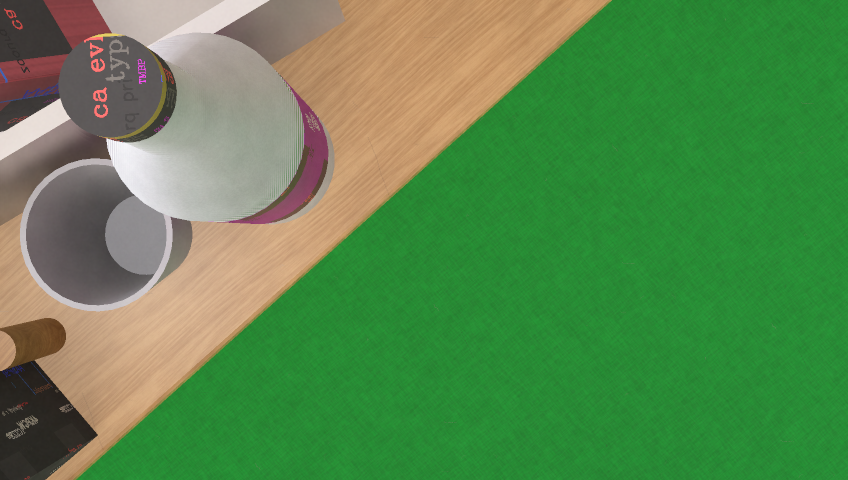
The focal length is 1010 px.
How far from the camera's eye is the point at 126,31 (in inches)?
23.12

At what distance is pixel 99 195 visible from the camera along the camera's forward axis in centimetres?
55.6

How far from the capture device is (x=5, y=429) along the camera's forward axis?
503 mm

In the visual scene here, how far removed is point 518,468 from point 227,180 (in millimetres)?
1219

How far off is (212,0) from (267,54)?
0.056 metres

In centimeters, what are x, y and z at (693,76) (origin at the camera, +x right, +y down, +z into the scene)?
(40.7, -24.7, 151.7)

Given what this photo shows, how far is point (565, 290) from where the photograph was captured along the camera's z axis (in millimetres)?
1520

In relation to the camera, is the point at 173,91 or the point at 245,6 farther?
the point at 245,6

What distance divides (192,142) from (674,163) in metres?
1.261

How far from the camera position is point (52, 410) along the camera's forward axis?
0.563 meters

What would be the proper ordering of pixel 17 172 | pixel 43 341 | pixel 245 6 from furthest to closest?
1. pixel 43 341
2. pixel 17 172
3. pixel 245 6

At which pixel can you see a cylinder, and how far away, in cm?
(30,341), 53.9 cm

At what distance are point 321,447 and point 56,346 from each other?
978 mm

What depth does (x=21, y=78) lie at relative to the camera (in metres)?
0.489

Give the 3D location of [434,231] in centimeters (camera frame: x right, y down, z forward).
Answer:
(1.6, -1.3, 151.9)

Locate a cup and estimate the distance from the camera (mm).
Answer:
[97, 238], 577 mm

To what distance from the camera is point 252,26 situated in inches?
19.48

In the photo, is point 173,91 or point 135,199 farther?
point 135,199

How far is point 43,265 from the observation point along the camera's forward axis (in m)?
0.509
